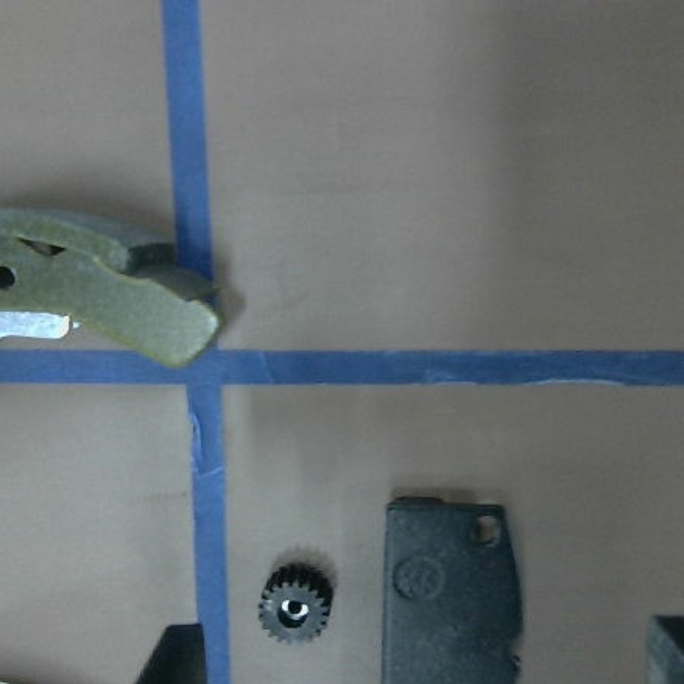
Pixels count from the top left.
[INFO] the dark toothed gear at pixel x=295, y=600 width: 2.0 cm.
